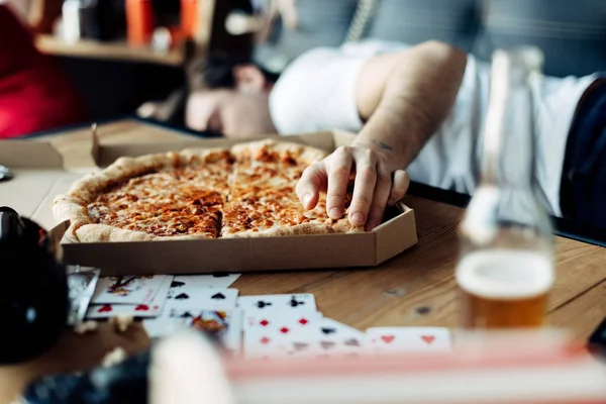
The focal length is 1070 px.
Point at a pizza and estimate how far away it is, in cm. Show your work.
Pixel: (198, 195)
Endpoints: (53, 207), (349, 198)
Size in pixels = √((349 - 53)² + (207 - 198)²) = 296 px
True size ≈ 32.5 cm
Depth = focal length × true size / size in pixels = 1070 × 32.5 / 296 = 117.5 cm
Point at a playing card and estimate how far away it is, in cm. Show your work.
Pixel: (201, 322)
Endpoints: (143, 320), (241, 328)
Size in pixels = √((241 - 143)² + (328 - 320)²) = 98 px
True size ≈ 8.4 cm
Depth = focal length × true size / size in pixels = 1070 × 8.4 / 98 = 91.7 cm
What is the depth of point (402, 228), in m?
1.026
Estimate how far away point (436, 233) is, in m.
1.089
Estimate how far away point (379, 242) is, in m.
0.997
